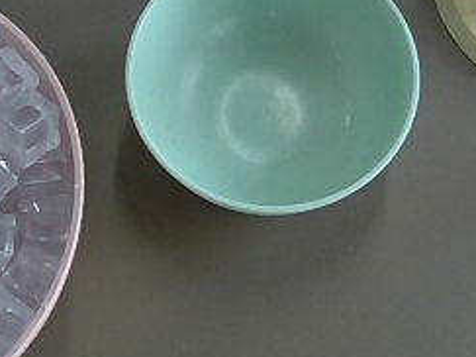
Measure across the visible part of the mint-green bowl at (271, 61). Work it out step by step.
Real size: about 13.3 cm
Edges: (128, 79), (418, 79)
Size in pixels = 418 - 128 = 290 px
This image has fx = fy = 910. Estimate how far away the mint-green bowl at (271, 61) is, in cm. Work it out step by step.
Depth = focal length * real size / size in pixels = 910 * 13.3 / 290 = 41.7 cm
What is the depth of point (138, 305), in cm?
44.0
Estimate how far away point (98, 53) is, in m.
0.483
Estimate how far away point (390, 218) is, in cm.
45.1
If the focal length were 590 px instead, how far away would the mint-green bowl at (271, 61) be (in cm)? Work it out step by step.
Depth = focal length * real size / size in pixels = 590 * 13.3 / 290 = 27.1 cm
